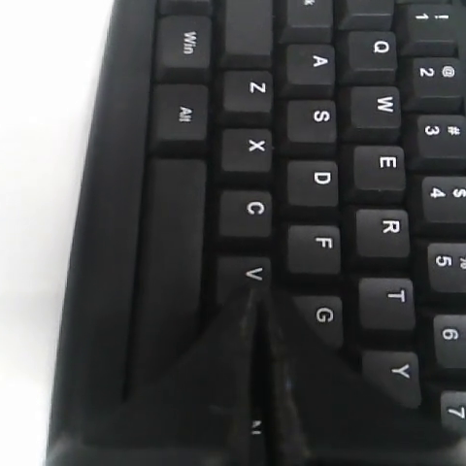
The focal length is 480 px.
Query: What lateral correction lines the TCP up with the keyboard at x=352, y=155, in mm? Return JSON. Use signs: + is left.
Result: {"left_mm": -28}
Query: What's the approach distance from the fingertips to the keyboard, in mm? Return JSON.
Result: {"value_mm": 35}
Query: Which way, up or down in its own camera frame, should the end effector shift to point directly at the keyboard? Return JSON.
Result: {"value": "up"}
